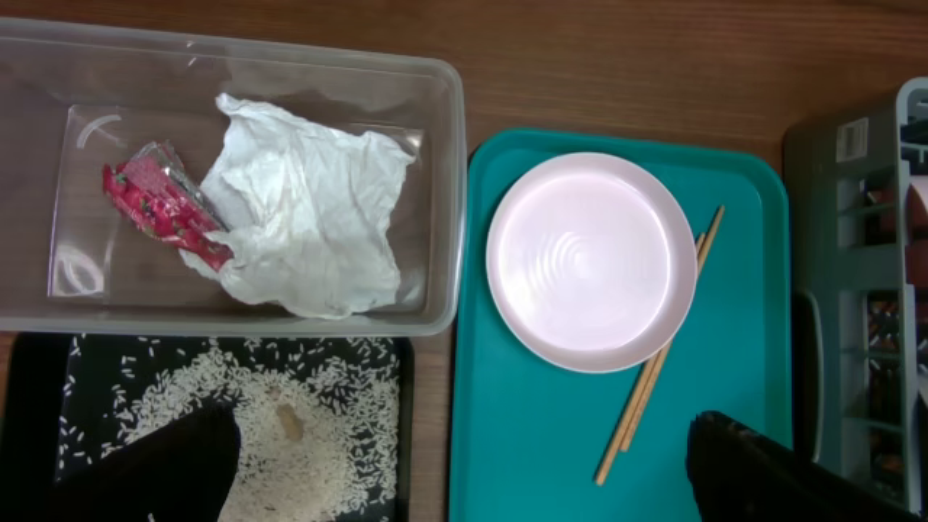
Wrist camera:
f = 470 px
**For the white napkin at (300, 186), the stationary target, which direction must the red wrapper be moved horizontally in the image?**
Right

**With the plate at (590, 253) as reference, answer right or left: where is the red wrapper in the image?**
Left

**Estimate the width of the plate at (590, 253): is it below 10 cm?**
Nope

